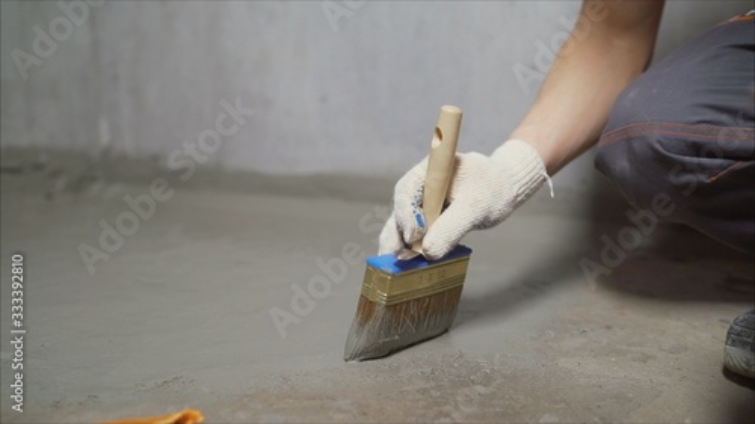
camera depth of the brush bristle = 1.2 metres
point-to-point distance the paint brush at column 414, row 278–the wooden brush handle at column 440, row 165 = 0.1 metres
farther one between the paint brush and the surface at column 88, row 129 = the surface at column 88, row 129
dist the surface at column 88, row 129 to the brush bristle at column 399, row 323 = 0.7 metres
